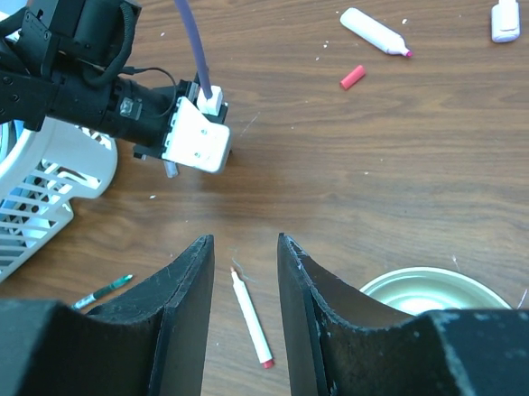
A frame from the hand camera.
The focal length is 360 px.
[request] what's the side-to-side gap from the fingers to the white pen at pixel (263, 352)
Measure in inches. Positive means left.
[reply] -0.7
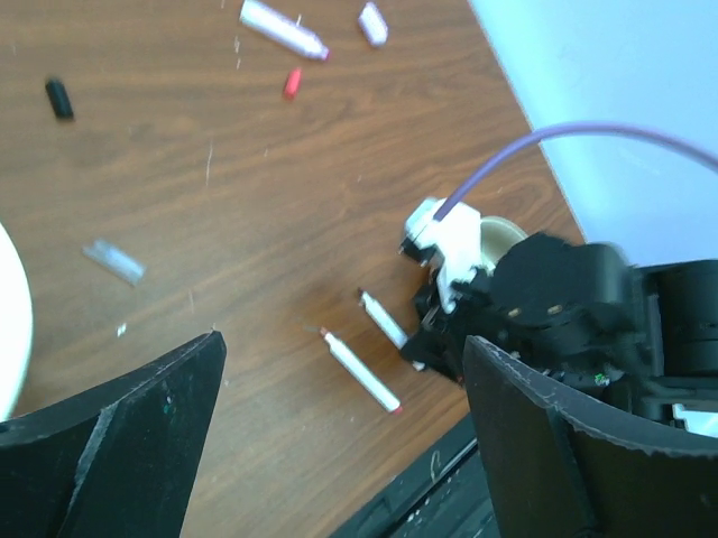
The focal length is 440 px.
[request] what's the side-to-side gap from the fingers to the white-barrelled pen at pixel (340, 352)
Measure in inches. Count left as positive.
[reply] 0.6
